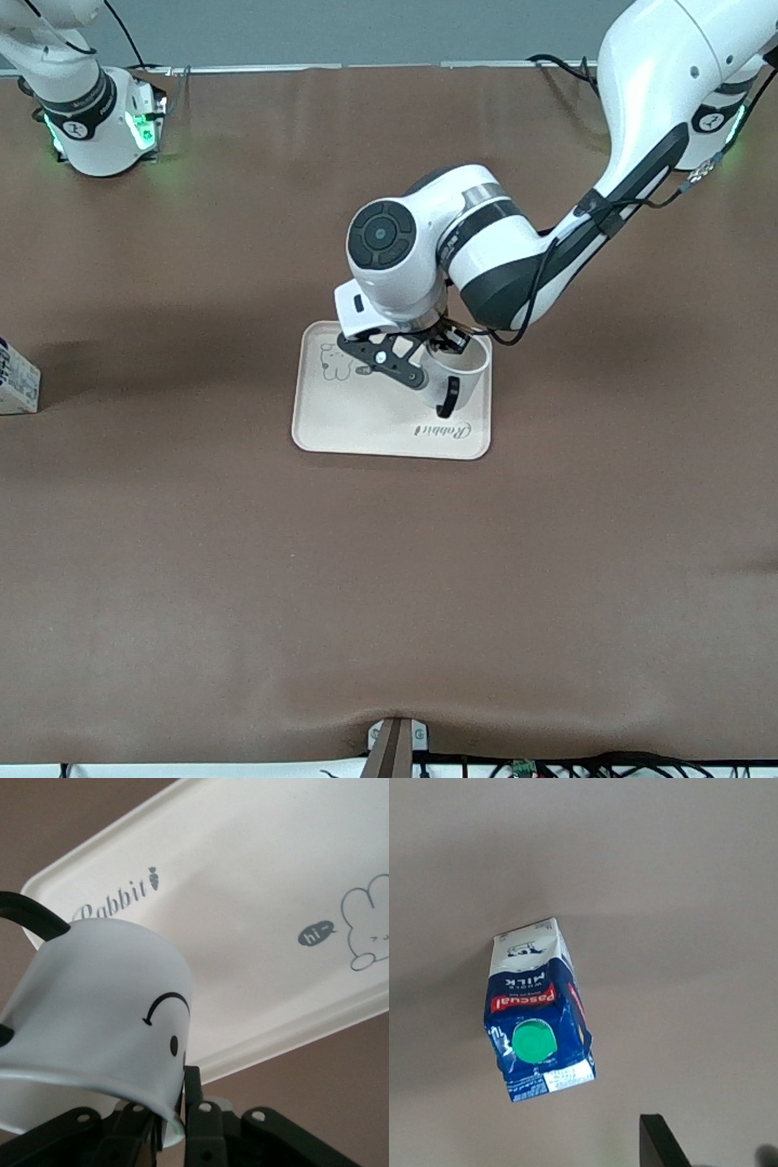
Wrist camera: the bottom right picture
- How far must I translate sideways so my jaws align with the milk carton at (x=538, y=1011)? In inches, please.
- right by 0.5 in
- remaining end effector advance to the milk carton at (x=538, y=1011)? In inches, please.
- 6.9 in
